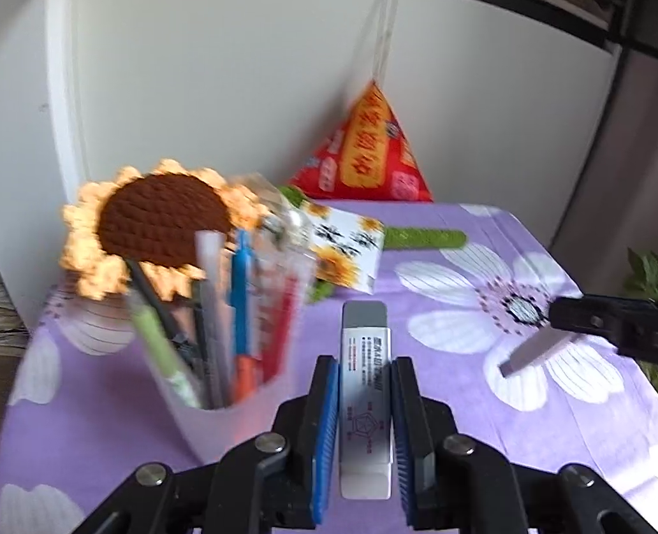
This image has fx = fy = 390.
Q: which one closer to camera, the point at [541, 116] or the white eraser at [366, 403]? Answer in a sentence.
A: The white eraser at [366, 403] is closest.
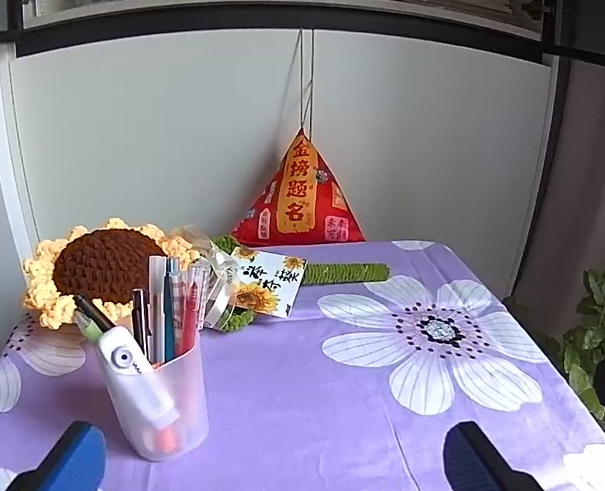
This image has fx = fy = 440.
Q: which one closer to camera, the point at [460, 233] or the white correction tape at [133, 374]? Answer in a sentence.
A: The white correction tape at [133, 374] is closest.
